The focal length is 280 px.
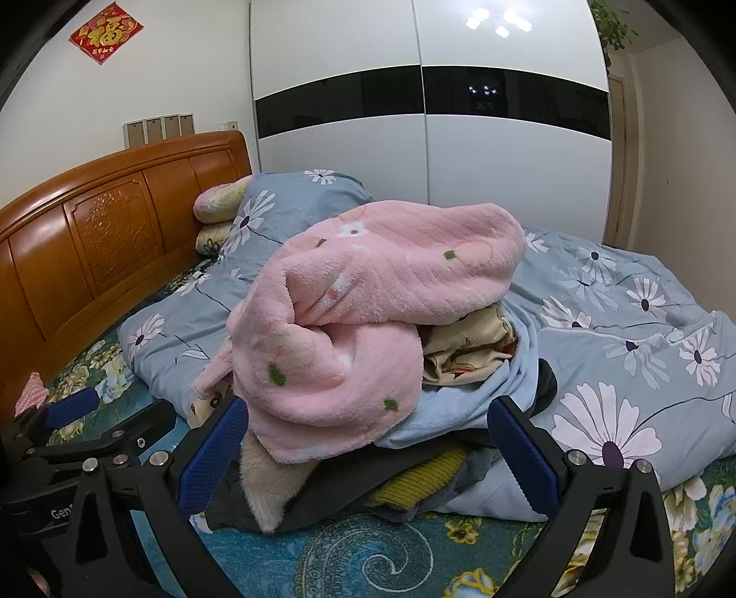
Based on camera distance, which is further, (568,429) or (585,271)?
(585,271)

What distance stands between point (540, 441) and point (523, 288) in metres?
0.522

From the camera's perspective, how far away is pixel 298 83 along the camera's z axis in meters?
1.233

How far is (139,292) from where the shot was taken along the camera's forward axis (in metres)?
0.861

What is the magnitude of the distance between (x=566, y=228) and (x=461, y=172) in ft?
2.009

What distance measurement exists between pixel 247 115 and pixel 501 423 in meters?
2.062

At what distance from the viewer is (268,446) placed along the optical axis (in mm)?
205

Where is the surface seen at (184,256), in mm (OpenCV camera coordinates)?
(-820, -267, 1066)

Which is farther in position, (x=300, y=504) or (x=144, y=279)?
(x=144, y=279)

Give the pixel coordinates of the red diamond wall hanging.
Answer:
(106,30)

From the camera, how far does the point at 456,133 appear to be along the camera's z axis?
1.117 meters

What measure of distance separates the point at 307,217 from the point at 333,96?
1011 millimetres

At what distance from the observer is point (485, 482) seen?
9.80 inches

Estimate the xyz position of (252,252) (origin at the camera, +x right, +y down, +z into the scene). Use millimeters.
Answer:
(-307, -172, 713)

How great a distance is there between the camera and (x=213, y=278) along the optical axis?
0.627m

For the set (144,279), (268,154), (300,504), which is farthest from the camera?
(268,154)

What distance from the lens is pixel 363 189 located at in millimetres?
1071

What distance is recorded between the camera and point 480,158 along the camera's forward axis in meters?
1.137
